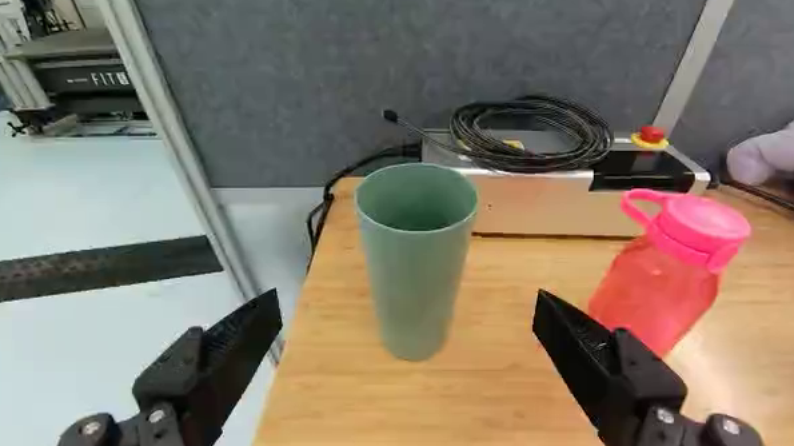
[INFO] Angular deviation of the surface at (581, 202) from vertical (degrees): 2
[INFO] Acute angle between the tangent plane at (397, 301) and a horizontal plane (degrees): 86
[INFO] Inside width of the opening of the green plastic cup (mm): 85
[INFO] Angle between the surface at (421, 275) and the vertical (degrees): 4
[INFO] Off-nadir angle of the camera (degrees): 52
